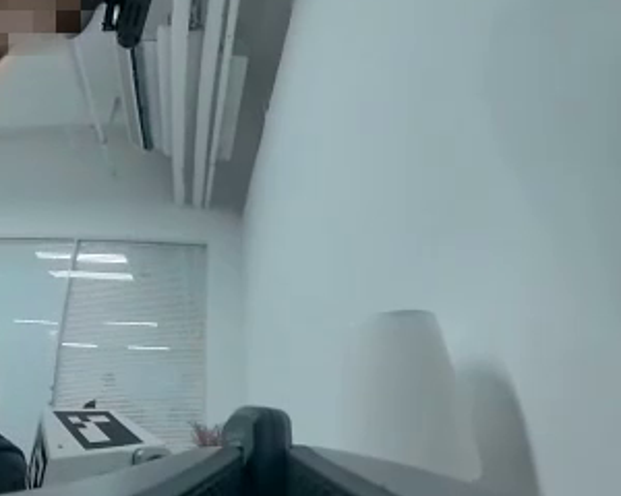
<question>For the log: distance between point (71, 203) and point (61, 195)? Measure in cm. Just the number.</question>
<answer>14.4</answer>
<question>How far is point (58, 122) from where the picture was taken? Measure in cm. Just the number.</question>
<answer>220.1</answer>
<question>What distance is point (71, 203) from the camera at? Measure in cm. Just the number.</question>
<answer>216.7</answer>
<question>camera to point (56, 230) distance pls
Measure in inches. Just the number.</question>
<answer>79.5</answer>
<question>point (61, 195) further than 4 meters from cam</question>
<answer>No</answer>
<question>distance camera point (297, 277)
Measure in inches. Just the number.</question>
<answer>42.3</answer>
